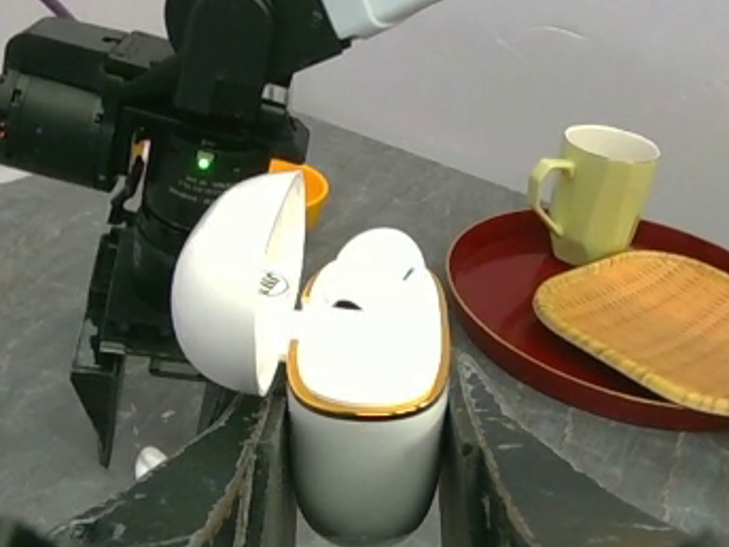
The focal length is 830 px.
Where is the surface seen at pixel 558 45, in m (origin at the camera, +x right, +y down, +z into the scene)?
(0.200, -0.234, 0.847)

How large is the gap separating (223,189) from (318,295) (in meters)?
0.257

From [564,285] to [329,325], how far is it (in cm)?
57.0

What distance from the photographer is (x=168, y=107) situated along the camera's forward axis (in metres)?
0.365

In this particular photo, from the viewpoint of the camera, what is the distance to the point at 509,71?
88.8 cm

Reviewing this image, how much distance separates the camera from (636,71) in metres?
0.808

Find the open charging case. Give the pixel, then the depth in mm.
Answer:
(365,395), 107 mm

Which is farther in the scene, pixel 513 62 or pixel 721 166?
pixel 513 62

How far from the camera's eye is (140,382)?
546 mm

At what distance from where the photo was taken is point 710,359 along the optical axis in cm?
60.0

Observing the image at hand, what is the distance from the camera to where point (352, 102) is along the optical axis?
3.359 ft

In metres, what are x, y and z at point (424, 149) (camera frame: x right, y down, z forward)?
(0.072, -0.146, 0.981)

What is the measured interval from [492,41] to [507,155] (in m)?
0.124

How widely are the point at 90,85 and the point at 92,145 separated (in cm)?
2.5

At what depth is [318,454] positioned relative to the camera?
10.9 cm

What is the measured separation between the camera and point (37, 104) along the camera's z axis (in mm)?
358

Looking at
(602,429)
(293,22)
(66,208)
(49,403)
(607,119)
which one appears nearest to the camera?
(293,22)

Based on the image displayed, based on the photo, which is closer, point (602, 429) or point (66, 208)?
point (602, 429)
